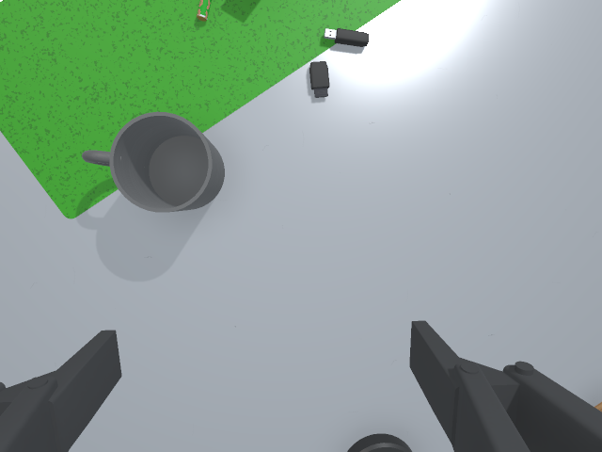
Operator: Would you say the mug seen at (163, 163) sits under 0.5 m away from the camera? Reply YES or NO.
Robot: YES
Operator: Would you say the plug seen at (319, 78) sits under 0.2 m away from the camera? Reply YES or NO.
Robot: NO
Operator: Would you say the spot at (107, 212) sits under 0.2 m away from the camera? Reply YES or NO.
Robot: NO
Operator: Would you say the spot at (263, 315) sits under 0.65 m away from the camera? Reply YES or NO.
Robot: YES
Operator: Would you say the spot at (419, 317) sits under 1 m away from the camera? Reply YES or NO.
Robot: YES
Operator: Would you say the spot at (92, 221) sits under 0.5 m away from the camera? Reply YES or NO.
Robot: YES
